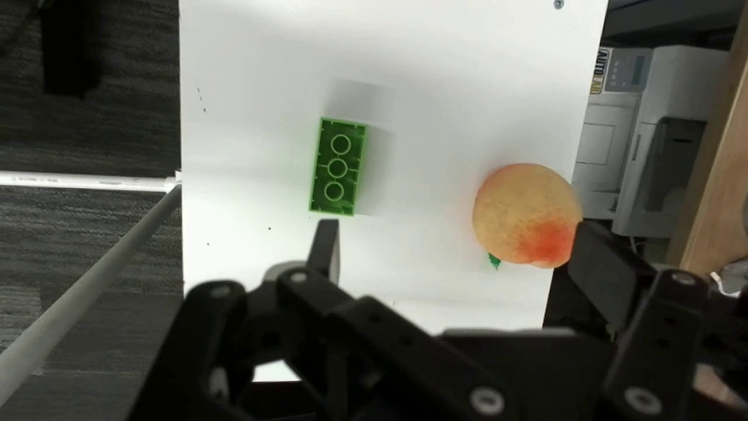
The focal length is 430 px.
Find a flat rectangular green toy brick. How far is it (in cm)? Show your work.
Position in the image: (338, 166)
Edge pixels: (315, 163), (360, 169)
Span in pixels = sqrt((360 - 315)^2 + (169 - 163)^2) = 45 px
Physical span: about 3.2 cm
Depth = focal length * physical span / span in pixels = 430 * 3.2 / 45 = 30.6 cm
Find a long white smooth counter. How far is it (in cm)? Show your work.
Position in the image: (252, 147)
Edge pixels: (182, 166), (572, 166)
Span in pixels = 572 - 182 = 390 px
Physical span: about 29.6 cm
Depth = focal length * physical span / span in pixels = 430 * 29.6 / 390 = 32.6 cm
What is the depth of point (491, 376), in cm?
7.3
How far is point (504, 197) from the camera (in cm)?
28.8
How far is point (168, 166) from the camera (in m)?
1.062
